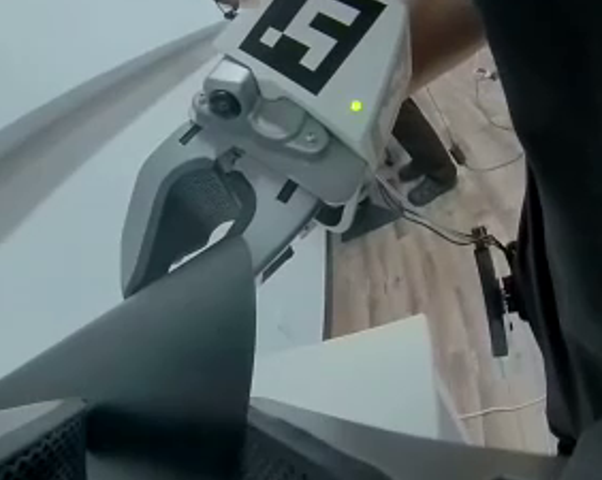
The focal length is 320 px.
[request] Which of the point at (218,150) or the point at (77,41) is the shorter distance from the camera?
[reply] The point at (218,150)
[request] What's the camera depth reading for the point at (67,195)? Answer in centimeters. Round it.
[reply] 67 centimeters
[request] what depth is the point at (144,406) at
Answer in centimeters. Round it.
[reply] 8 centimeters
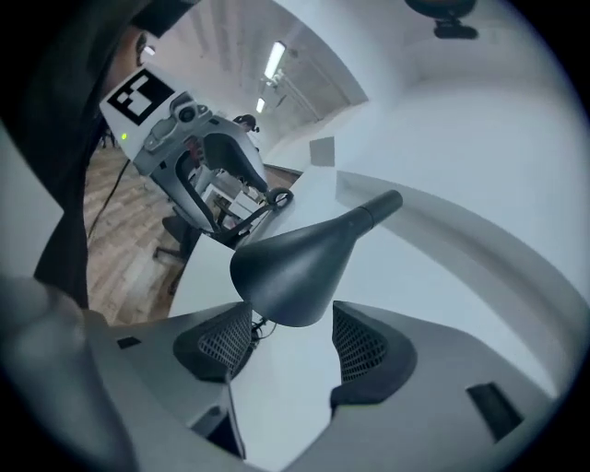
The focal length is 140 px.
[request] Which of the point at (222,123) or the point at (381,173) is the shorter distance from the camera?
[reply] The point at (222,123)
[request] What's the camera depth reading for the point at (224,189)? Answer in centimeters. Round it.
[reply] 136 centimeters
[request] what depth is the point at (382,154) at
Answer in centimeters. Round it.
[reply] 64 centimeters
